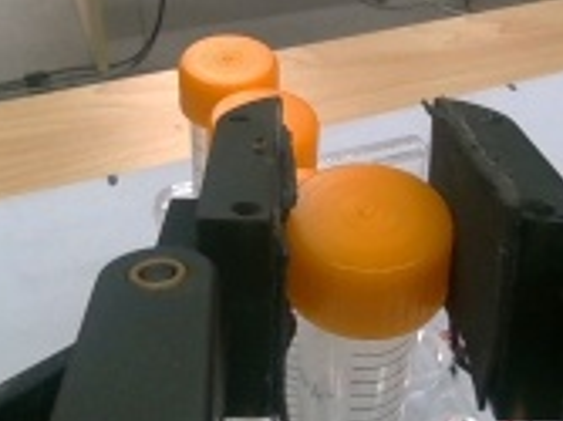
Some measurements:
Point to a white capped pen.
not in frame
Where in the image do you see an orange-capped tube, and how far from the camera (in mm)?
(362, 304), 88 mm
